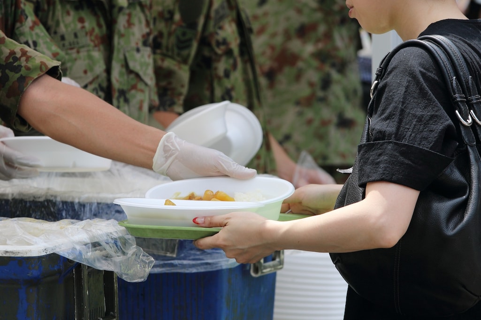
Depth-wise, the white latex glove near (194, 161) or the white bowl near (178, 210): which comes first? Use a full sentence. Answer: Measured from the camera, the closer of the white latex glove near (194, 161) and the white bowl near (178, 210) is the white bowl.
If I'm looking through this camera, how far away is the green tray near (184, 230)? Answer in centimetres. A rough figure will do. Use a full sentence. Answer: The camera is separated from the green tray near (184, 230) by 130 cm.
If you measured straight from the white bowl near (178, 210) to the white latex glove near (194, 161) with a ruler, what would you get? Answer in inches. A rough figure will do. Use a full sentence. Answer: Going straight from the white bowl near (178, 210) to the white latex glove near (194, 161) covers 9 in.
